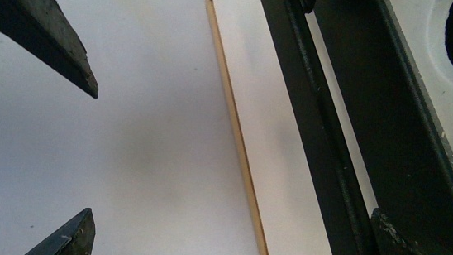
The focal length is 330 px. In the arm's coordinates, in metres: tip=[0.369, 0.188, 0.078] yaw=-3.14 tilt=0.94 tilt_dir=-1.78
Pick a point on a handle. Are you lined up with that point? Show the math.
Handle: at (321, 151)
Spot straight below the gripper: (149, 252)
Error right in the image ≈ 0.026 m
Error up in the image ≈ 0.019 m
Image right, in the arm's axes = (cos(yaw), sin(yaw)) = (cos(-3.14), sin(-3.14)) = (-1.000, -0.002)
Image up, in the arm's axes = (-sin(yaw), cos(yaw)) = (0.002, -1.000)
Move = error right × image right + error up × image up = 0.026 × (-1.000, -0.002) + 0.019 × (0.002, -1.000) = (-0.026, -0.019) m
Target = tip + move = (0.369, 0.188) + (-0.026, -0.019) = (0.343, 0.169) m
Length of the move = √((-0.026)² + (-0.019)²) = 0.032 m
Lined up (within 0.02 m)? 0.032 ≥ 0.02, so no
